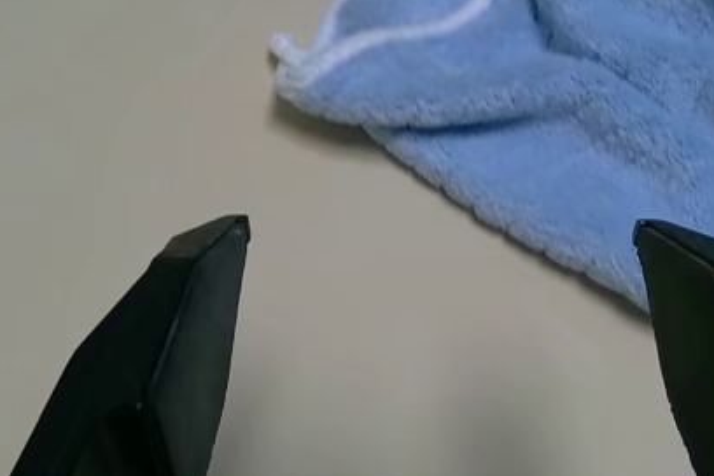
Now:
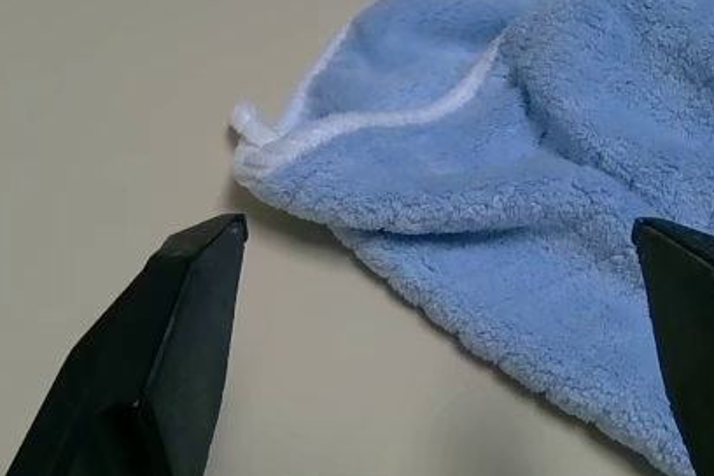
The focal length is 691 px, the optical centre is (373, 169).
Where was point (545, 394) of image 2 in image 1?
[544, 252]
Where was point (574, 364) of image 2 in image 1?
[568, 226]
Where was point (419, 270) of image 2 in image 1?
[439, 157]
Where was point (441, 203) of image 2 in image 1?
[458, 98]
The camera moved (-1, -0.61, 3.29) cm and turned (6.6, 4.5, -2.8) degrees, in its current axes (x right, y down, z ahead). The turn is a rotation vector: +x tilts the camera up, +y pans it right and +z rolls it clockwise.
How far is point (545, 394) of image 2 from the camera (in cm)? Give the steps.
In image 1: (544, 252)
Lens distortion: small
Without the rotation = (544, 252) rotated by (-6.6, -4.5, 2.8) degrees = (484, 339)
Disparity in x = 484 - 545 = -61 px
Pixels from centre = 484 - 373 = 111 px
Depth = (focal length * move right - pixels from centre * move ahead) / disparity = (691 * (-1) - 111 * 3.29) / (-61) = (-691 - 365.19) / (-61) = -1056.19 / (-61) = 17.3 cm
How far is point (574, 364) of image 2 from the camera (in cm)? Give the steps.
In image 1: (568, 226)
Lens distortion: small
Without the rotation = (568, 226) rotated by (-6.6, -4.5, 2.8) degrees = (508, 314)
Disparity in x = 508 - 574 = -66 px
Pixels from centre = 508 - 373 = 135 px
Depth = (focal length * move right - pixels from centre * move ahead) / disparity = (691 * (-1) - 135 * 3.29) / (-66) = (-691 - 444.15) / (-66) = -1135.15 / (-66) = 17.2 cm
